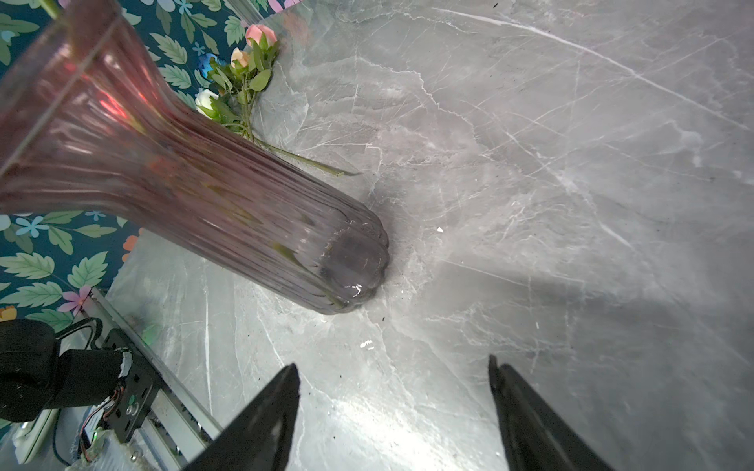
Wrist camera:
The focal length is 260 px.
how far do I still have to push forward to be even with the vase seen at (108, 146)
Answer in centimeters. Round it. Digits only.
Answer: 4
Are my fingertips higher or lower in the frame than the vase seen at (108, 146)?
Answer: lower
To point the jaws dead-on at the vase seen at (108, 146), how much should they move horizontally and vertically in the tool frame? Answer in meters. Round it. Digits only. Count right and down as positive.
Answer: [-0.10, -0.07]
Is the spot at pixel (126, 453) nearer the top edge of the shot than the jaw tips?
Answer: no
